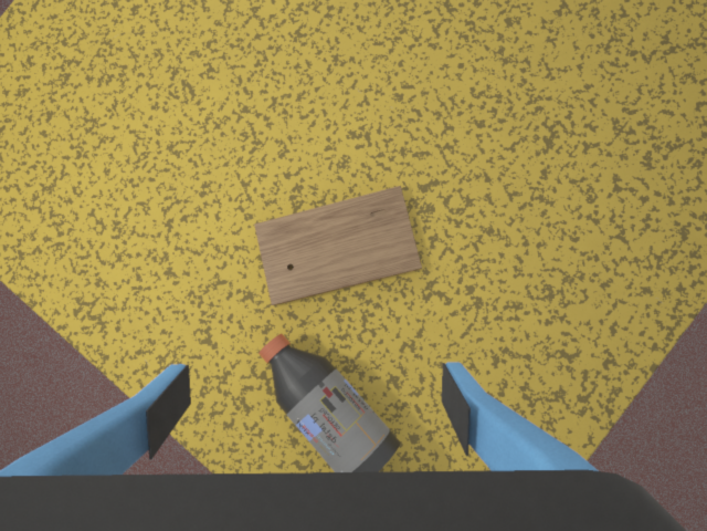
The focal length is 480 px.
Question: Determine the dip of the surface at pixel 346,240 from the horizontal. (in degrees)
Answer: 0

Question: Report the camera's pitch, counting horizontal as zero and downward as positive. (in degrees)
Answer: 81

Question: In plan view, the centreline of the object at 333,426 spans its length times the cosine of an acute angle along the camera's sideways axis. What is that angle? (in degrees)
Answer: 47

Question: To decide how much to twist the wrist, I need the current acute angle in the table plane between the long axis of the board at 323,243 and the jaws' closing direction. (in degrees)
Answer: 13

